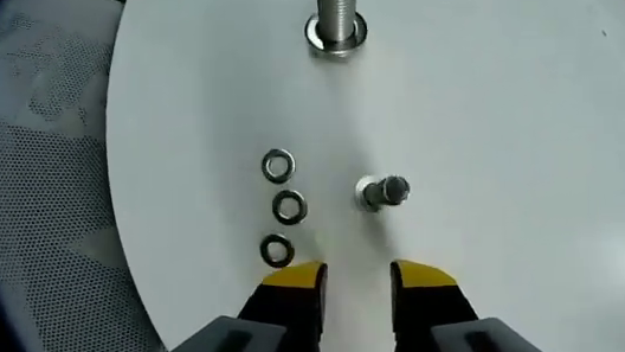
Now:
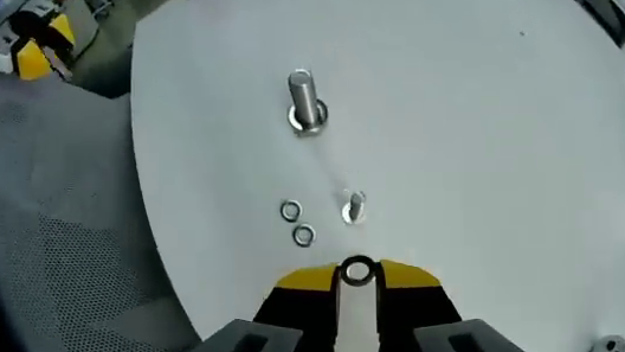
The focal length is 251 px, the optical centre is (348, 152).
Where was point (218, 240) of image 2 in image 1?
[175, 183]
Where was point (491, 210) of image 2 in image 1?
[538, 233]
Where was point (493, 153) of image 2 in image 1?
[558, 160]
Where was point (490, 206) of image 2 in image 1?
[539, 228]
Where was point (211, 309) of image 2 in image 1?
[155, 270]
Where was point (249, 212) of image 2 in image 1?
[220, 154]
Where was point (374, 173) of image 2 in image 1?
[413, 140]
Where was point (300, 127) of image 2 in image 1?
[321, 45]
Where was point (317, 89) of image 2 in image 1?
[359, 5]
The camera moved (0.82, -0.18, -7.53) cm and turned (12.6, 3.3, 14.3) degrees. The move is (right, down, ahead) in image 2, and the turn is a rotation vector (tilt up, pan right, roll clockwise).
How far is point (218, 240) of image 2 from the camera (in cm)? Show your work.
Same point in image 1: (175, 183)
Lens distortion: too large to triangulate
Estimated depth ≈ 19.3 cm
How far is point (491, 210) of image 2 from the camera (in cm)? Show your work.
Same point in image 1: (538, 233)
Lens distortion: too large to triangulate
Estimated depth ≈ 20.9 cm
